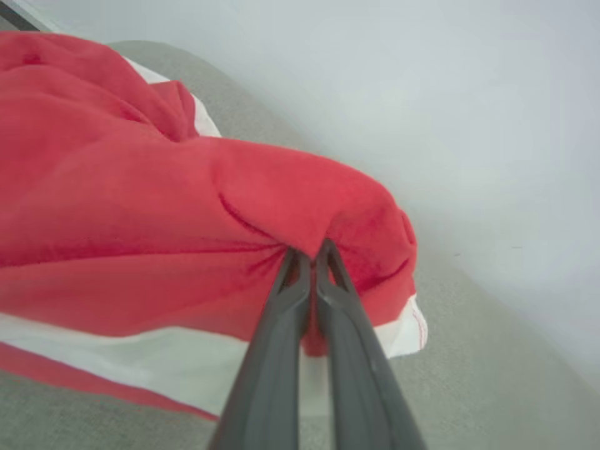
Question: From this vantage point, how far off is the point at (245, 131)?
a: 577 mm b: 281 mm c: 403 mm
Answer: b

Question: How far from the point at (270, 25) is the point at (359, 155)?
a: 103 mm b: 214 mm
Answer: b

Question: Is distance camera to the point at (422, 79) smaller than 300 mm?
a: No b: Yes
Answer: a

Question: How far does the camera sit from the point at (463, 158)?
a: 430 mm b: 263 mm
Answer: a

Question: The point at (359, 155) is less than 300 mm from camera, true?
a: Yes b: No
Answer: b

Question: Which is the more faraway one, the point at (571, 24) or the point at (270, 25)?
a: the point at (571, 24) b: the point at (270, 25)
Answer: b

